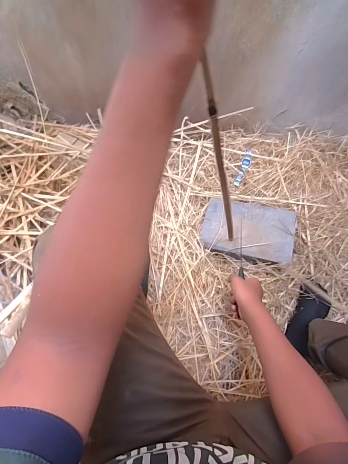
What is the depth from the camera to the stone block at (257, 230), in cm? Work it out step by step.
Opposite edges: (202, 224), (294, 238)
True span across the line of sight ≈ 28.9 cm
Span in the image = √((294 - 202)² + (238 - 224)²) = 93 px
Focal length ≈ 250 px
Distance = focal length · true span / span in the image = 250 · 28.9 / 93 = 77.7 cm
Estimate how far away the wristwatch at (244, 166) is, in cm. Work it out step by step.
Opposite edges: (251, 149), (237, 187)
True span across the line of sight ≈ 14.4 cm
Span in the image = √((251 - 237)² + (187 - 149)²) = 40 px
Distance = focal length · true span / span in the image = 250 · 14.4 / 40 = 90.0 cm
